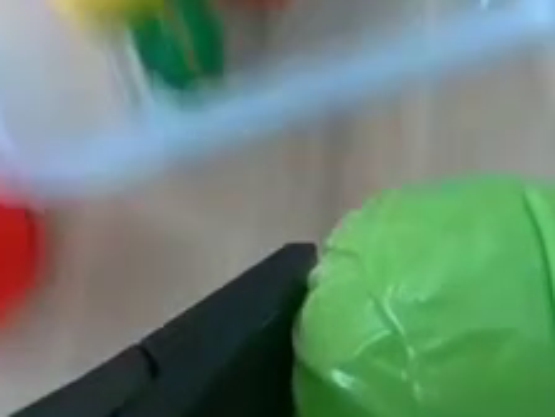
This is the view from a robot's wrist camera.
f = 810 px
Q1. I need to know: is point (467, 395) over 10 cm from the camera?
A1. nope

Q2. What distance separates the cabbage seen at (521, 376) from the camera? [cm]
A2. 7.5 cm.

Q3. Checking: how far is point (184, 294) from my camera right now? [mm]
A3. The camera is 239 mm from point (184, 294).

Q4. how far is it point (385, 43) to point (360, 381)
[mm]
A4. Close to 170 mm.

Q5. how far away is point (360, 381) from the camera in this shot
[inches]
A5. The depth is 3.2 in.

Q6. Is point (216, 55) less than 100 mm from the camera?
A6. nope

